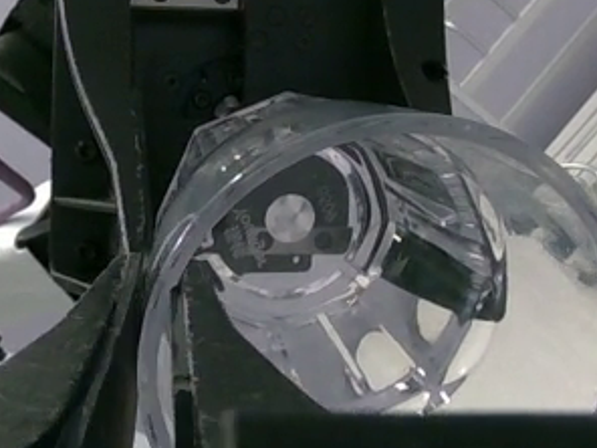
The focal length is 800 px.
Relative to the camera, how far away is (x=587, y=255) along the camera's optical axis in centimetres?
16.7

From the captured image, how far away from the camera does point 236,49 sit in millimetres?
252

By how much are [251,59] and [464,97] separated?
1.090 ft

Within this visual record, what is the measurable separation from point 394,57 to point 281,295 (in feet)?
0.289

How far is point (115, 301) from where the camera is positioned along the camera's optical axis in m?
0.130

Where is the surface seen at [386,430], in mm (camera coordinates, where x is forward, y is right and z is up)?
(36, 4, -9)

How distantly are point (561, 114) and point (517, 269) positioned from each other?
728mm

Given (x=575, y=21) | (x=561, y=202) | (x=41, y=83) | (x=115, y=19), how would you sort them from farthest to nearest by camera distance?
(x=575, y=21), (x=41, y=83), (x=115, y=19), (x=561, y=202)

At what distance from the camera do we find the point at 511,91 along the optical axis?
85.0 cm

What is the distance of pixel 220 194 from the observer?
0.145m

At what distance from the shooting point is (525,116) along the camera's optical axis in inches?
33.71

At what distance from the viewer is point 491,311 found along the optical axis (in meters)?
0.186

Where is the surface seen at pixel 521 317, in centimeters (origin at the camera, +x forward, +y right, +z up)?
(18.3, 4.8, -2.0)

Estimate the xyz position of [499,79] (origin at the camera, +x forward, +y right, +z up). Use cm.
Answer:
(84.5, 20.4, 15.0)

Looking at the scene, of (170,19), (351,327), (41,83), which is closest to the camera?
(351,327)

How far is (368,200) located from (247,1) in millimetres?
90

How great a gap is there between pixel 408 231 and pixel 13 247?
0.885 feet

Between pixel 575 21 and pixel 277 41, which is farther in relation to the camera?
pixel 575 21

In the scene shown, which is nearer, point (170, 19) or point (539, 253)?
point (539, 253)

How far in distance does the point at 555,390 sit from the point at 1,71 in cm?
23.7

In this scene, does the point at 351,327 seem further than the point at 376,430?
Yes

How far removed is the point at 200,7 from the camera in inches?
9.65

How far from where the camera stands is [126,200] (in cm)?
18.5
